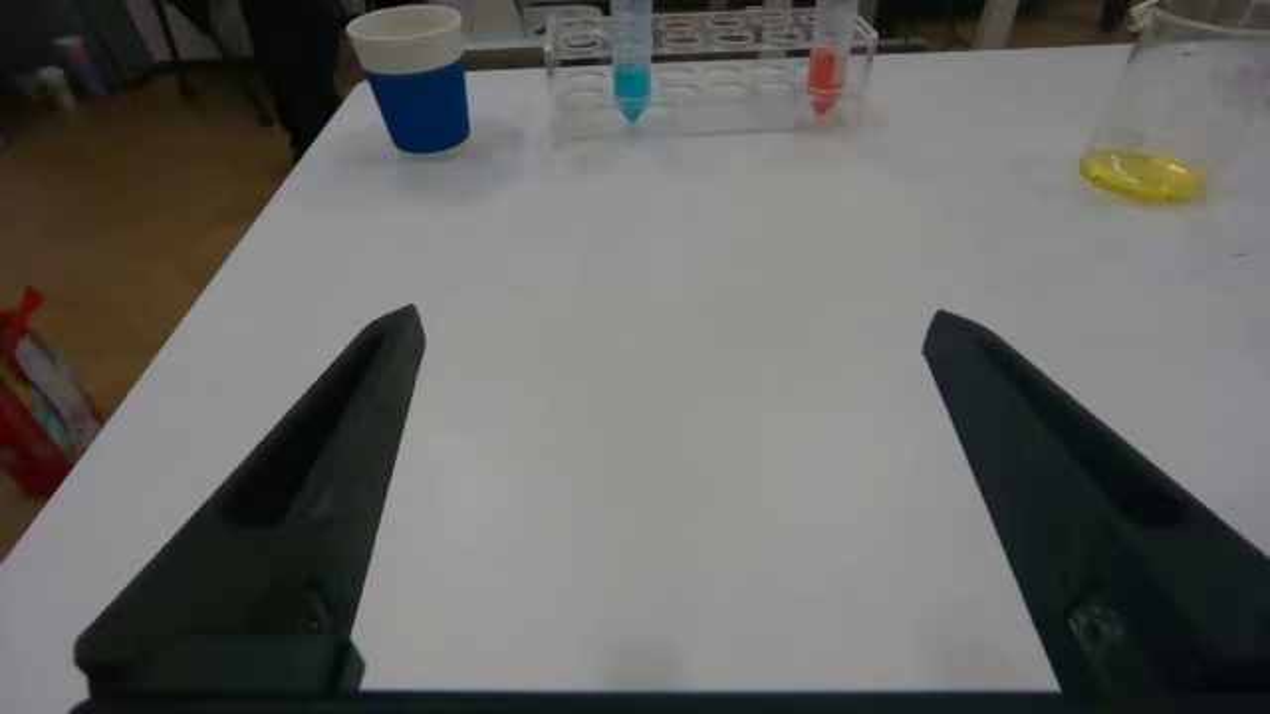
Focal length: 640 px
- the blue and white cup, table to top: 9.2 centimeters
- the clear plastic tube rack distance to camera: 54.3 centimeters
